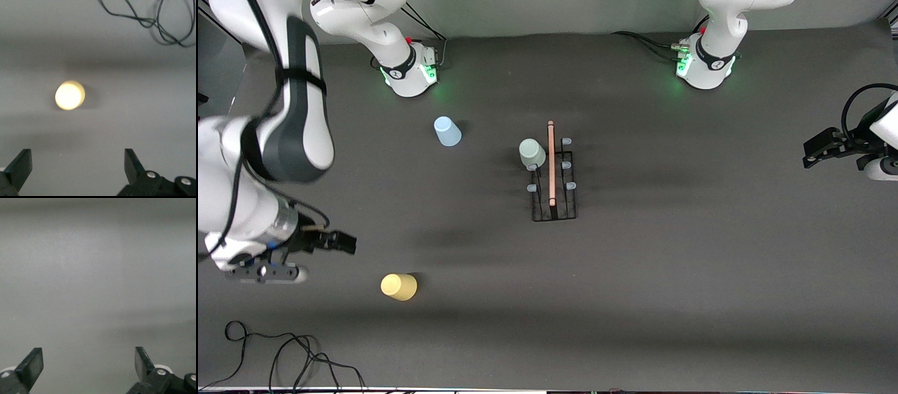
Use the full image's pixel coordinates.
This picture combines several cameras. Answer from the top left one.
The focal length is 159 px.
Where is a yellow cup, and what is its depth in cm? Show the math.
Location: (69, 95)
Opposite edges: (59, 85), (79, 105)
Size in pixels = √((79 - 59)² + (105 - 85)²) = 28 px
Actual size ≈ 6.4 cm
Distance from the camera = focal length · actual size / size in pixels = 159 · 6.4 / 28 = 36.3 cm
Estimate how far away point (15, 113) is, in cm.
44.2
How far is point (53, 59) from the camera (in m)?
0.431
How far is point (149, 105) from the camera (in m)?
0.449
